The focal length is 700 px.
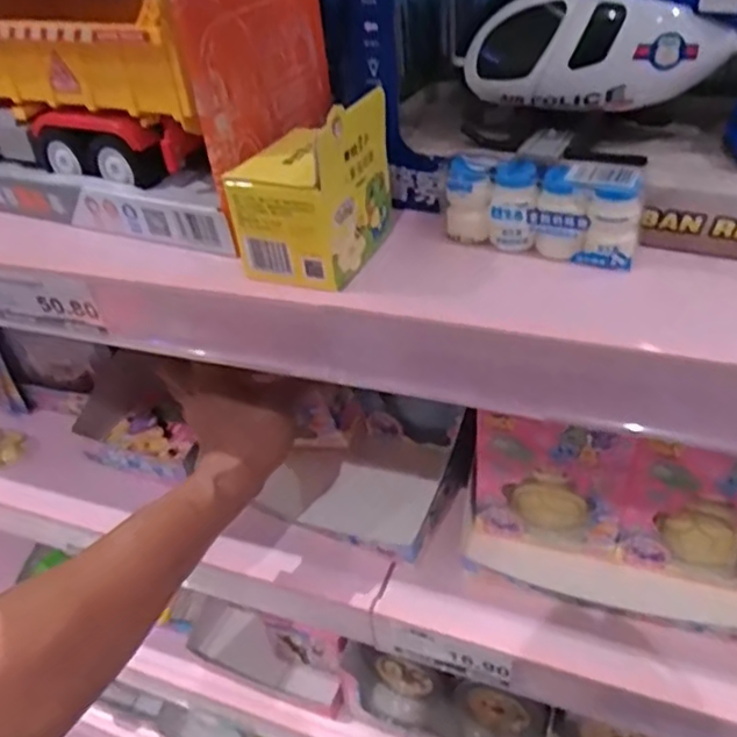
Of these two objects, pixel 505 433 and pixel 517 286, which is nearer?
pixel 517 286

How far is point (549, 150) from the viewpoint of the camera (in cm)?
39.0

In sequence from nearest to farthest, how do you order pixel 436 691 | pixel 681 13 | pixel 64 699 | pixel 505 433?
pixel 681 13 < pixel 64 699 < pixel 505 433 < pixel 436 691

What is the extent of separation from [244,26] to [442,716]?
657 millimetres

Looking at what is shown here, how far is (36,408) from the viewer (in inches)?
31.11

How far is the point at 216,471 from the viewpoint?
1.606ft

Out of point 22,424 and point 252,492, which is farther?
point 22,424

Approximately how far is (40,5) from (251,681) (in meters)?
0.692

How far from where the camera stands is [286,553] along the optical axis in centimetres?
59.1

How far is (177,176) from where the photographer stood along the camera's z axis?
0.439 metres

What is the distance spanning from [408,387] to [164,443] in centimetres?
39.7

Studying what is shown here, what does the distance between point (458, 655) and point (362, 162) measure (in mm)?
363

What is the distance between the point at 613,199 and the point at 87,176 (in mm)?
327

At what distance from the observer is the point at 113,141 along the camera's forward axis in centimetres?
43.4

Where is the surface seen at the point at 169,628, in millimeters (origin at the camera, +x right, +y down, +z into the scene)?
(-234, 305, 825)

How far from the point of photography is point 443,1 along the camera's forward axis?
469 millimetres

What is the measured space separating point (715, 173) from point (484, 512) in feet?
1.011

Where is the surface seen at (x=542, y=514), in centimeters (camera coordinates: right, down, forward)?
(13.6, 11.5, 55.1)

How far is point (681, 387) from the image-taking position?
30.1cm

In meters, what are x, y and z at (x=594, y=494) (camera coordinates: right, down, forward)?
(0.164, 0.092, 0.510)

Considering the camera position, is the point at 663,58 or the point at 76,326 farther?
the point at 76,326

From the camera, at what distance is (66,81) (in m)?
0.432

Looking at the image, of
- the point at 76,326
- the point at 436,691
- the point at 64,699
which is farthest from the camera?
the point at 436,691
